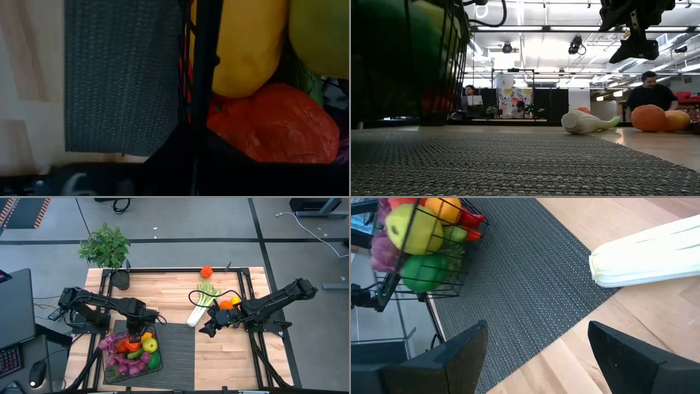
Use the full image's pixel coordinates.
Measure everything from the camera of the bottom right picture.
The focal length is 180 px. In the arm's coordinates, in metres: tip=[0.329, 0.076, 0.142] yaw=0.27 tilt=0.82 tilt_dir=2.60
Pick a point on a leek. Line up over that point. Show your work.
Leek: pixel (646, 255)
Where the gripper would land: (602, 330)
Offset right in the image ≈ 0.058 m
Offset up in the image ≈ 0.074 m
Image right, in the arm's axes = (cos(yaw), sin(yaw)) = (cos(0.27), sin(0.27)) = (0.964, 0.267)
Image up, in the arm's axes = (-sin(yaw), cos(yaw)) = (-0.267, 0.964)
Move = offset right · image right + offset up · image up = 0.058 · (0.964, 0.267) + 0.074 · (-0.267, 0.964) = (0.036, 0.087) m
Goal = tip + move = (0.329, 0.076) + (0.036, 0.087) = (0.365, 0.163) m
Distance to move = √(0.036² + 0.087²) = 0.094 m
Already lined up (within 0.02 m)? 0.094 ≥ 0.02, so no
